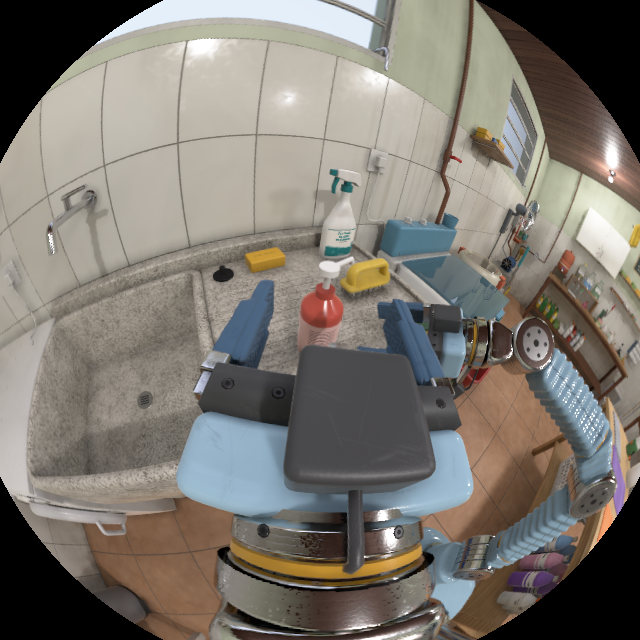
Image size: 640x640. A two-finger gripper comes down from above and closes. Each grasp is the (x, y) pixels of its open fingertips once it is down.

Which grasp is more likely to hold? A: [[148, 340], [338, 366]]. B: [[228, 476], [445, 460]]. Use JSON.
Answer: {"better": "B", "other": "finger_hits_object"}

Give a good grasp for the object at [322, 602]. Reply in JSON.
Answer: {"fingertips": [[235, 481], [439, 478]]}

